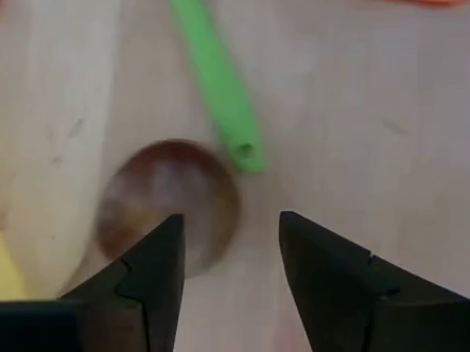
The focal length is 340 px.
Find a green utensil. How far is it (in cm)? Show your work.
Location: (213, 71)
Edge pixels: (196, 77), (233, 63)
Span in pixels = sqrt((233 - 196)^2 + (77 - 63)^2) = 40 px
Real span ≈ 1.8 cm
Distance = focal length * real span / span in pixels = 340 * 1.8 / 40 = 15.3 cm
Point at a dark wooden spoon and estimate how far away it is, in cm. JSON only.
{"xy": [168, 199], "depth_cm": 15.1}
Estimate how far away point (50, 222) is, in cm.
17.3
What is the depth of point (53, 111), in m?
0.173
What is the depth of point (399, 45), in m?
0.152
